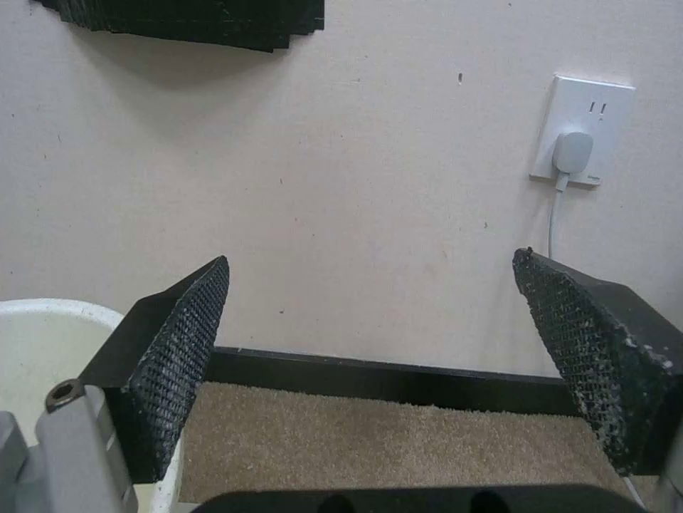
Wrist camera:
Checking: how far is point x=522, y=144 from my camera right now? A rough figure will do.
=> Roughly 16 inches
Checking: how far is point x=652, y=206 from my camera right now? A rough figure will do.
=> Roughly 17 inches
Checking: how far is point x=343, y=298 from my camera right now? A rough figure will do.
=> Roughly 20 inches
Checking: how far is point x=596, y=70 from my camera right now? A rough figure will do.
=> Roughly 15 inches
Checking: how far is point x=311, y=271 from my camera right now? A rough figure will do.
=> Roughly 20 inches
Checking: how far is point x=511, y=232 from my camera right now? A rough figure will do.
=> Roughly 18 inches
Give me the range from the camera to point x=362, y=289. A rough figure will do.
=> Roughly 20 inches
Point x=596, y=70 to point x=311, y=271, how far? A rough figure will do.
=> Roughly 15 inches
